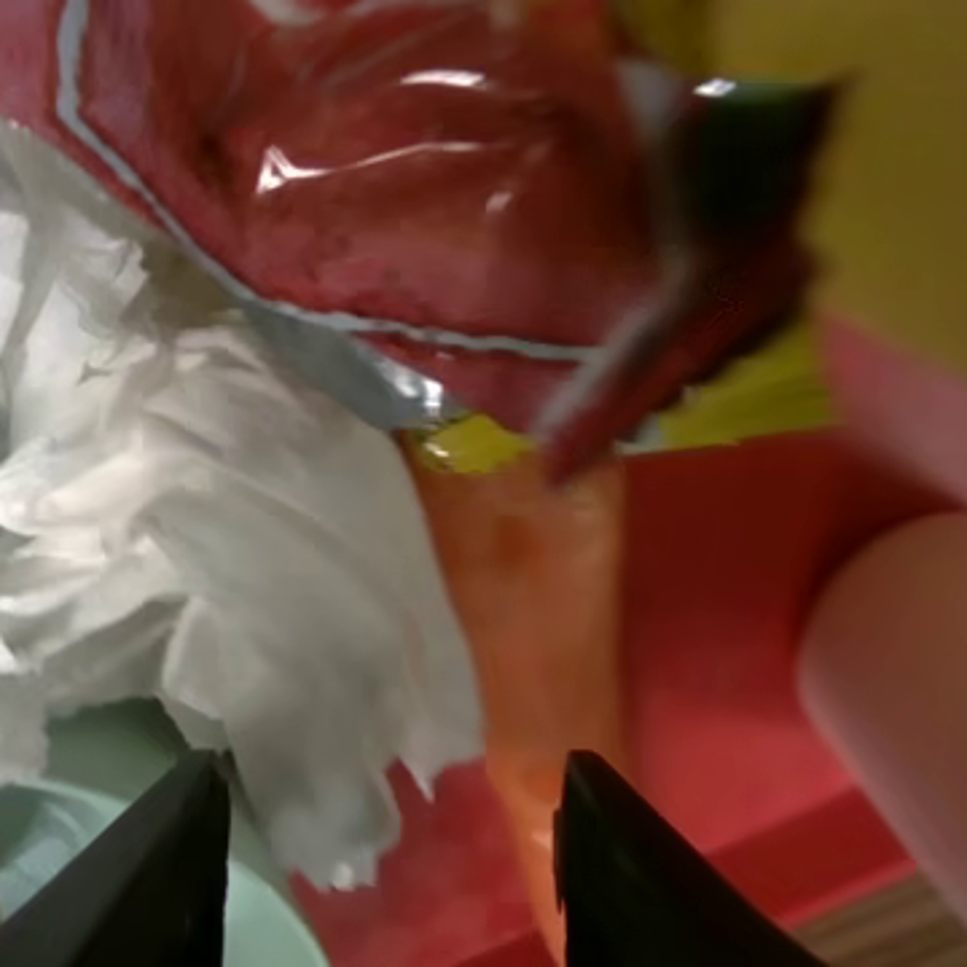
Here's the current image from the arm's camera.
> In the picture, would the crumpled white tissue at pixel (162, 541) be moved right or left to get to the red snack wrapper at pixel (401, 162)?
right
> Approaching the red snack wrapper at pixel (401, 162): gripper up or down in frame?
up
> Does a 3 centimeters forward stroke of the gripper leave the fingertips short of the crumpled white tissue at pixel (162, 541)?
Nope
